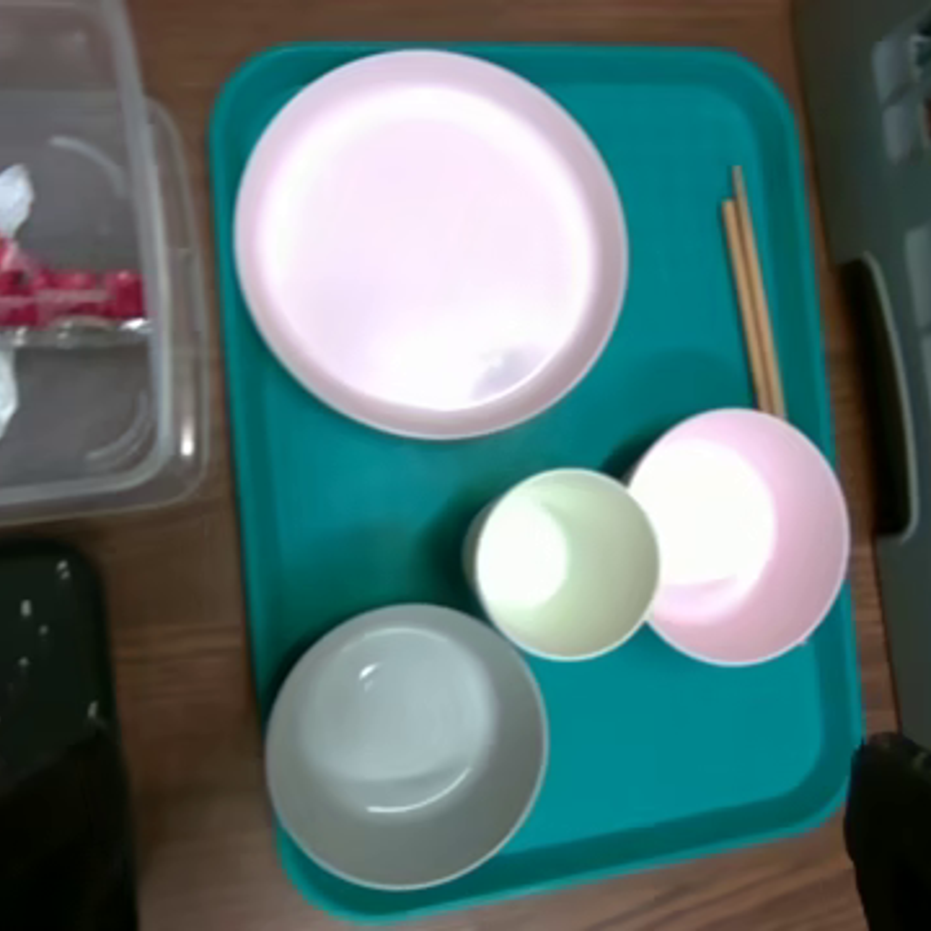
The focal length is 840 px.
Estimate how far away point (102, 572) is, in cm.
37.8
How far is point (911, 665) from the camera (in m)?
0.455
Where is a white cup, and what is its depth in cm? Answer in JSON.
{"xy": [559, 541], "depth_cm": 40.9}
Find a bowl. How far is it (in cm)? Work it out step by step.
Location: (404, 738)
Opposite edges: (267, 747), (546, 747)
Apparent size = 546 - 267 = 279 px
Actual size ≈ 12.0 cm
Depth = focal length × actual size / apparent size = 840 × 12.0 / 279 = 36.1 cm
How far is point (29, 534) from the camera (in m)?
0.371
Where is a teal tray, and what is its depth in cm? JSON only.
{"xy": [699, 748], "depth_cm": 43.6}
